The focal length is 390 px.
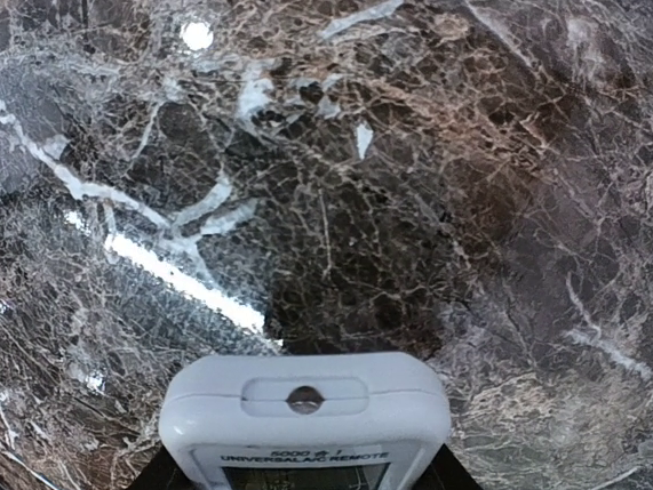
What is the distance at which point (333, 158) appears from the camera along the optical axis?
0.098 meters

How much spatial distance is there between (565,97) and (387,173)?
5.2 centimetres

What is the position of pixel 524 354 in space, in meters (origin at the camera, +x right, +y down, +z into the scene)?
(0.060, 0.033, 0.106)

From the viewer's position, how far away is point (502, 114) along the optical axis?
88mm

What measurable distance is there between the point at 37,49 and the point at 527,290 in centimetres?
17.7

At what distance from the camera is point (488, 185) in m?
0.094

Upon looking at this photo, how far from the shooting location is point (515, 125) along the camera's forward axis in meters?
0.088

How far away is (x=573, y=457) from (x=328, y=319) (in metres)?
0.075

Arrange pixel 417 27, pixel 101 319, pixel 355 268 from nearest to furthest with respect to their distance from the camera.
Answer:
pixel 417 27 → pixel 355 268 → pixel 101 319

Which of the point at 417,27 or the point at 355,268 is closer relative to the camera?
the point at 417,27

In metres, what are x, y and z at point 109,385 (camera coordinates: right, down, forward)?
(-0.089, 0.059, 0.138)

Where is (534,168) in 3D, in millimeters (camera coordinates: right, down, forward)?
(54, -19, 90)

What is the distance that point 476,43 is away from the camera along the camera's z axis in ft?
0.273

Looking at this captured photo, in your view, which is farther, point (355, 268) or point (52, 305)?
point (52, 305)

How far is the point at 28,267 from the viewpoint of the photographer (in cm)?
12.7

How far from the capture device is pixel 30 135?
0.358 ft

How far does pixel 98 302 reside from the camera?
12.5cm

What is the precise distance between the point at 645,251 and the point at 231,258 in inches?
4.91

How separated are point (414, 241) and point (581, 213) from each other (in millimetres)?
48

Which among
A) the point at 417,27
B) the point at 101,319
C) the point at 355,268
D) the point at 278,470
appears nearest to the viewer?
the point at 278,470

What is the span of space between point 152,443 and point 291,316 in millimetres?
96

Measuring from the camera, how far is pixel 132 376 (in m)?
0.133
